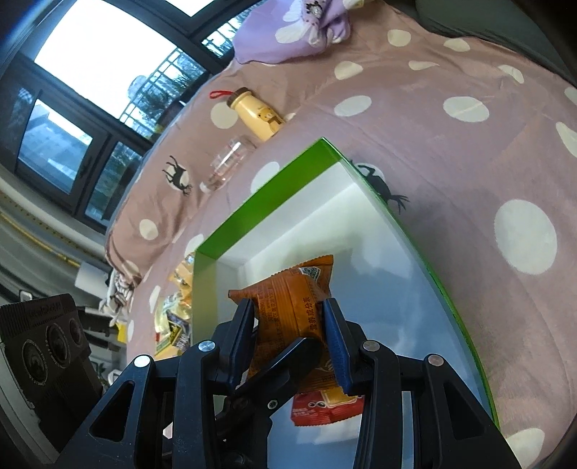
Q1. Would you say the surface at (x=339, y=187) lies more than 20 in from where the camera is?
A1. No

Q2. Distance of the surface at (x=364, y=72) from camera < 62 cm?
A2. Yes

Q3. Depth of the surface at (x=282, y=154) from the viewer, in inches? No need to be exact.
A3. Approx. 14 in

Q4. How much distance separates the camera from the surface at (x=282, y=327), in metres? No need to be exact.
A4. Approx. 0.11 m

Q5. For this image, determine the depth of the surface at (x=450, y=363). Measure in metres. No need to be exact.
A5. Approx. 0.11 m

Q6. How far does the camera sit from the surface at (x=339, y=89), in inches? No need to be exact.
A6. Approx. 14 in

